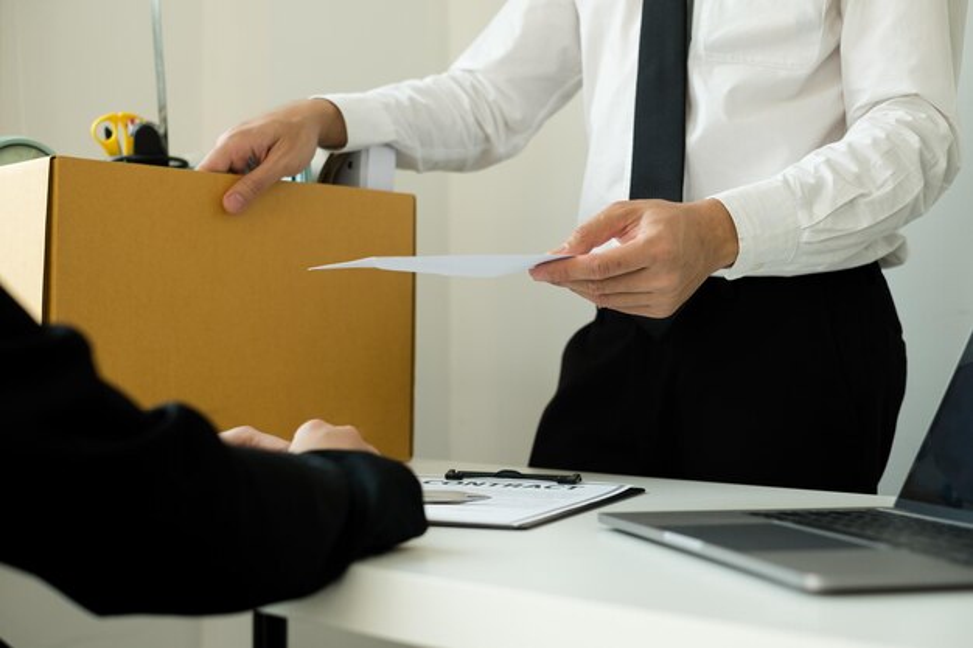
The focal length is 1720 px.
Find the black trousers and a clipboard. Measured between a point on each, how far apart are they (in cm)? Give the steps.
Black trousers: at (739, 386), depth: about 185.8 cm
Clipboard: at (516, 501), depth: about 147.5 cm
Gap across the image: about 26.2 cm
Depth gap = 185.8 - 147.5 = 38.3 cm
Distance = sqrt(gap across the image^2 + depth gap^2) = sqrt(26.2^2 + 38.3^2) = 46.4 cm
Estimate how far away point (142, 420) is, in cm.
107.2
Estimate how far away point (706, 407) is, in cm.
186.6
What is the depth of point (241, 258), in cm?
186.5
